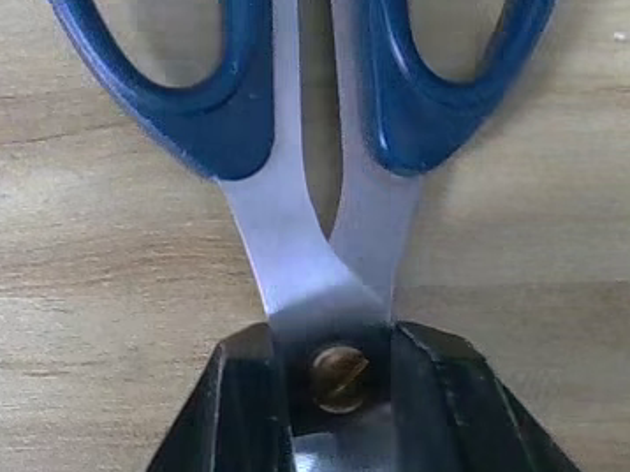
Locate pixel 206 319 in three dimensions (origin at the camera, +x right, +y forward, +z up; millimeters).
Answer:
(-17, 111, -14)

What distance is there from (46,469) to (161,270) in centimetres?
3.8

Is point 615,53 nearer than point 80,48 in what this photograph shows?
No

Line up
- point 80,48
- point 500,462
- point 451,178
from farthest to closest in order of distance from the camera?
point 451,178 → point 80,48 → point 500,462

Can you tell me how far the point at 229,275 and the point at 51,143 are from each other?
3.4cm

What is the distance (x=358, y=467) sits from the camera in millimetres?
102

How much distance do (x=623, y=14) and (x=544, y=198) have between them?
0.108 ft

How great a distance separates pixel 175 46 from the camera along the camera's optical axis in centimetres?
10.6

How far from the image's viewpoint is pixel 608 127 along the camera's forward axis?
0.390 feet

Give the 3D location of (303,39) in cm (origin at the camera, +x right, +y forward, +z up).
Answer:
(-0.2, 10.1, 2.8)

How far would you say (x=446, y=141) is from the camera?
101mm

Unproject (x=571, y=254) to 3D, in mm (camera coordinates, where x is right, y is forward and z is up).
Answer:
(43, 118, -3)

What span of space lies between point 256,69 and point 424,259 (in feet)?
0.137

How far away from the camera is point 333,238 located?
10.0 centimetres

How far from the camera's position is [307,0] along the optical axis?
0.334ft

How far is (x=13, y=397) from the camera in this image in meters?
0.107

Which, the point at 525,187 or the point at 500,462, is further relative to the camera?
the point at 525,187

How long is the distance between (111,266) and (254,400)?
0.136 ft

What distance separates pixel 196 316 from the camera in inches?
4.36

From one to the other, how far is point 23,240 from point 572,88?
0.092 m

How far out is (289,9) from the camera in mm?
97

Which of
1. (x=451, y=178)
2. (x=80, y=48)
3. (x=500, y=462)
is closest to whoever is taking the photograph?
(x=500, y=462)
